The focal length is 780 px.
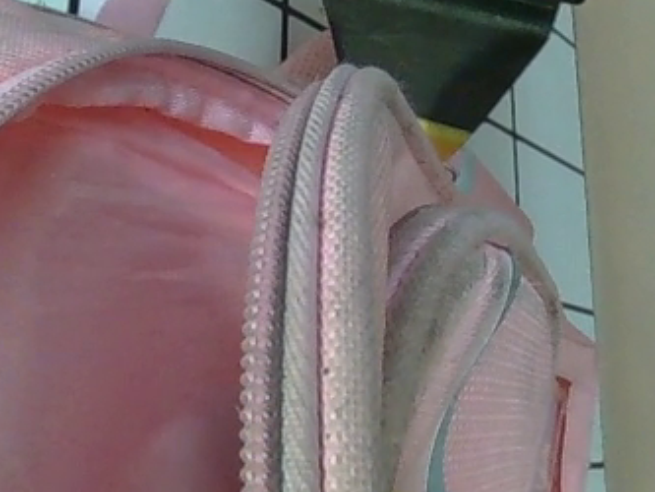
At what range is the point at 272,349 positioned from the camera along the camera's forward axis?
6.8 cm

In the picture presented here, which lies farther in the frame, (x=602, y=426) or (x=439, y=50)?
(x=602, y=426)

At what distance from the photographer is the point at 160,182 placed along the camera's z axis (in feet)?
0.546

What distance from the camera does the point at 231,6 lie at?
1.041 ft

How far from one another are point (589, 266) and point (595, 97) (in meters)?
0.139

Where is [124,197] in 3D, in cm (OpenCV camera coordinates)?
(-4.3, -1.0, 16.2)

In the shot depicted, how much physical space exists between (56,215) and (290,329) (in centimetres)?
9.9

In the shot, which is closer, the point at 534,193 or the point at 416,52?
the point at 416,52

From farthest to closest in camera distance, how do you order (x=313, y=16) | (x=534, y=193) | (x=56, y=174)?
1. (x=534, y=193)
2. (x=313, y=16)
3. (x=56, y=174)

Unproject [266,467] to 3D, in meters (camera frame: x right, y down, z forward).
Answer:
(-0.005, 0.018, 0.063)

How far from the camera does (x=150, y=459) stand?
17.2 cm

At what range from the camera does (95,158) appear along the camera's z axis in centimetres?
15.4

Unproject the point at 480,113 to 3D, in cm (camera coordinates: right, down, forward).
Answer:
(3.9, -3.4, 20.2)

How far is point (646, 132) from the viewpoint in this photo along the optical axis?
56.3 cm

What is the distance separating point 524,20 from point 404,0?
0.093 feet

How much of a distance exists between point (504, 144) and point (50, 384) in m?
0.371

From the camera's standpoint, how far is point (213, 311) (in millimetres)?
183

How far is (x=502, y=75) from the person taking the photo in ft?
0.632

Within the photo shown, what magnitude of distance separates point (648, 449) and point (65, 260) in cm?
46.8

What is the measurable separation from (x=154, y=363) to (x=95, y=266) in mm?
27

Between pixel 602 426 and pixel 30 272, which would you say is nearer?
pixel 30 272

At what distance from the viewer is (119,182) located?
160 mm

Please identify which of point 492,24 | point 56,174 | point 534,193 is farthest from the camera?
point 534,193
